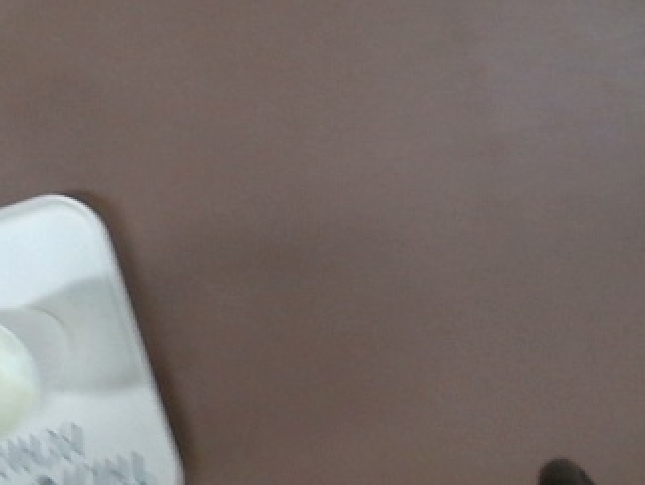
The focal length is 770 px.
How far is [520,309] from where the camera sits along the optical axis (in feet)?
1.561

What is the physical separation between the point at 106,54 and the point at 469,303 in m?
0.272

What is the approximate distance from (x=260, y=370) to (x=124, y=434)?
4.01 inches

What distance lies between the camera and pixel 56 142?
48.3 centimetres

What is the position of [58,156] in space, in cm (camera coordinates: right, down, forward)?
(-16.9, -5.5, 48.5)

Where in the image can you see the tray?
(110, 404)

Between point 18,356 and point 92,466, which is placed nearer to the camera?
point 18,356

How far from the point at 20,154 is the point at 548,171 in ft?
1.077

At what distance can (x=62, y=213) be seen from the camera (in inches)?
18.99

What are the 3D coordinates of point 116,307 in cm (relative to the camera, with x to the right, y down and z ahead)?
(-13.3, 4.2, 48.7)

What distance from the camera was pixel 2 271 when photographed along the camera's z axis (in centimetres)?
48.9

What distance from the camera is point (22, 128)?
484 mm

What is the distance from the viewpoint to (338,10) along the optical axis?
466mm

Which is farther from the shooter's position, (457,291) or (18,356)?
(457,291)

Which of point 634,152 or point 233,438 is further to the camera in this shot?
point 233,438

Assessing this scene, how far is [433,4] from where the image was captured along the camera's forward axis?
463 mm

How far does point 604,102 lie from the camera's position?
462 millimetres

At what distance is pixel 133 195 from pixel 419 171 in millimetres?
179
